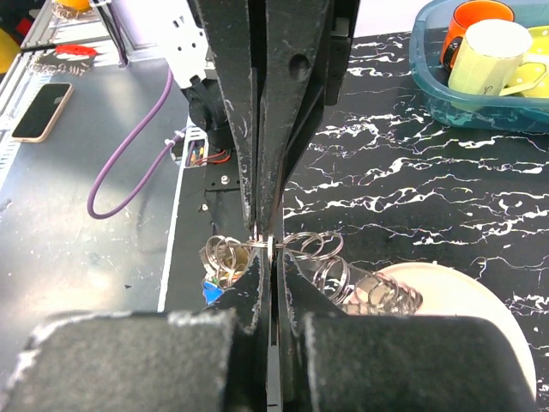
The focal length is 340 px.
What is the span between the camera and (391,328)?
0.03m

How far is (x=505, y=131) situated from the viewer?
51.4 cm

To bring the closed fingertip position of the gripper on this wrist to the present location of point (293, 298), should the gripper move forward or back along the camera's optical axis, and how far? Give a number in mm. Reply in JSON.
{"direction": "back", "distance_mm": 59}

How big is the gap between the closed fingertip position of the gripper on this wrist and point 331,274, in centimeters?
30.6

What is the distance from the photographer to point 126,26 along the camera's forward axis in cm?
69.9

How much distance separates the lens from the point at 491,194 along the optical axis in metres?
0.47

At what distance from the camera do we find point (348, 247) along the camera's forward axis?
0.46 m

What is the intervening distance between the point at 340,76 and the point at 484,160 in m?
0.43

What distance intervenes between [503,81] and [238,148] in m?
0.49

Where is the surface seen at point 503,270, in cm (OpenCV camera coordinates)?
(28.2, 7.6, 41.6)

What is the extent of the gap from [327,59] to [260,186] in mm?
65

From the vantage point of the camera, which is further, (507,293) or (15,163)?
(15,163)

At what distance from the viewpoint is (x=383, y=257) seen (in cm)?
44.3

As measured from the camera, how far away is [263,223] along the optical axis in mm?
164

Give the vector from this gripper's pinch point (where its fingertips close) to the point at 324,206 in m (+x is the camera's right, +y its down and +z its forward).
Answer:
(0.070, -0.024, 0.343)

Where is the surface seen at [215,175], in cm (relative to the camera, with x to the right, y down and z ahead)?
(-9.9, -5.4, 53.4)

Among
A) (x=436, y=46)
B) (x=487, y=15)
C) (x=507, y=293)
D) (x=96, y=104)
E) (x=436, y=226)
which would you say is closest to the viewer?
(x=507, y=293)

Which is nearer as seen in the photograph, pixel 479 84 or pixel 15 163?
pixel 479 84

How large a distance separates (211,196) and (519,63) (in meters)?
0.47

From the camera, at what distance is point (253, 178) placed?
0.509 ft

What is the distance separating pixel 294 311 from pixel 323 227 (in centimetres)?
40.0

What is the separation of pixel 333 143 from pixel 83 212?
42.0 cm

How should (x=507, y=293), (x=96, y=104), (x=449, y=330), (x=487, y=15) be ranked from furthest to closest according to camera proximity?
(x=96, y=104)
(x=487, y=15)
(x=507, y=293)
(x=449, y=330)

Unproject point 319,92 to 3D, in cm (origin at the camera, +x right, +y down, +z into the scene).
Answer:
(2.1, -5.8, 16.6)

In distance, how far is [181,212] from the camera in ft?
1.69

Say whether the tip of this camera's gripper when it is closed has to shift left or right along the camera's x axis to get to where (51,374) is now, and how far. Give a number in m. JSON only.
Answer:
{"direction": "left", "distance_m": 0.019}

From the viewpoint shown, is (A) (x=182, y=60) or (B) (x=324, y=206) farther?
(B) (x=324, y=206)
